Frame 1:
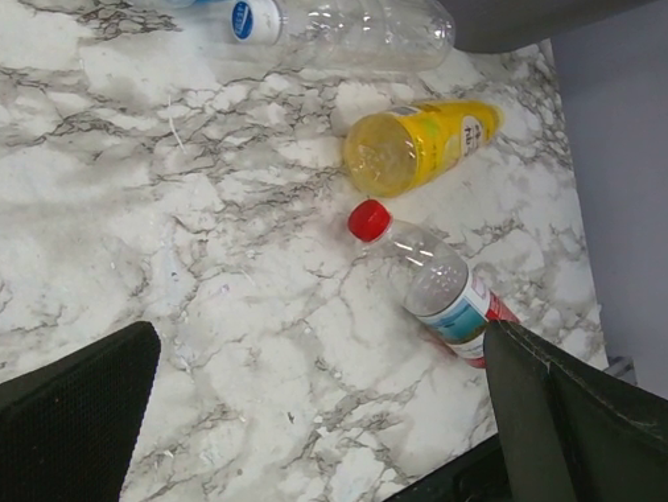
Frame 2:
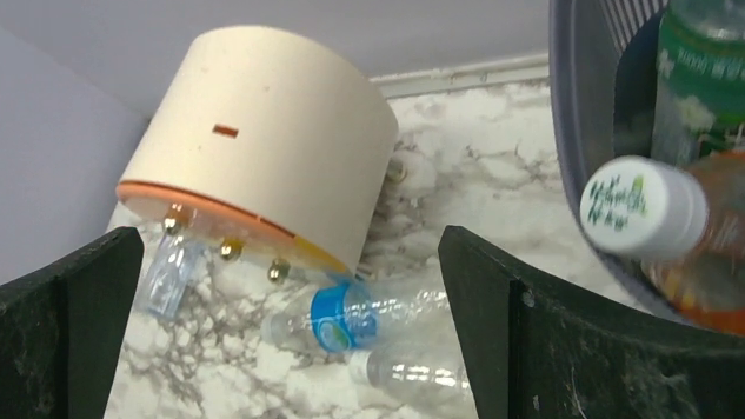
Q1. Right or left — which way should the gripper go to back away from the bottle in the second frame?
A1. left

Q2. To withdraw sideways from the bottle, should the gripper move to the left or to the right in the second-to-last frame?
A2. left

